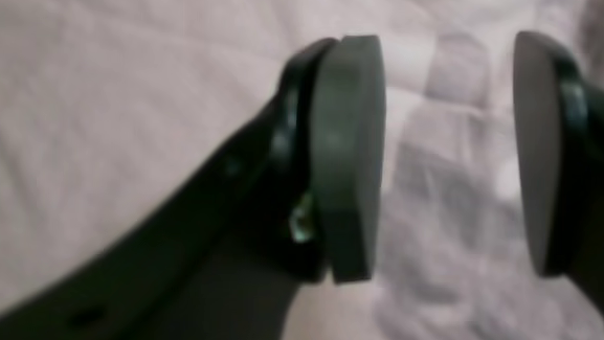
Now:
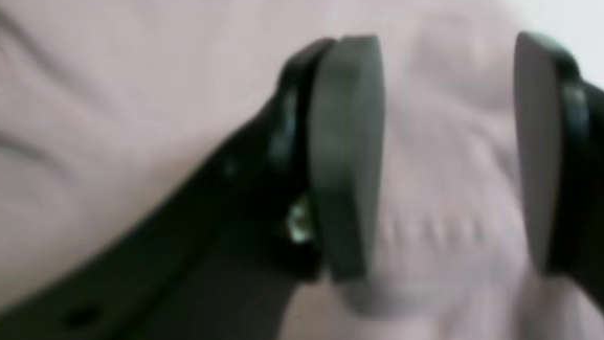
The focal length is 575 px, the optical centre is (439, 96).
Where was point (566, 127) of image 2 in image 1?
on the gripper
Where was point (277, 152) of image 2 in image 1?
on the gripper
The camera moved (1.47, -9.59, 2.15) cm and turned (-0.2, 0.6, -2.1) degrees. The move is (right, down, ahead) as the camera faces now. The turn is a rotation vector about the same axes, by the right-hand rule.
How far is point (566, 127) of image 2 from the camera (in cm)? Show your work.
In image 1: it moves with the camera, so can't triangulate
Estimated depth ≈ 8.8 cm
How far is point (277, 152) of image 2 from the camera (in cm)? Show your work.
In image 1: it moves with the camera, so can't triangulate
Estimated depth ≈ 8.5 cm
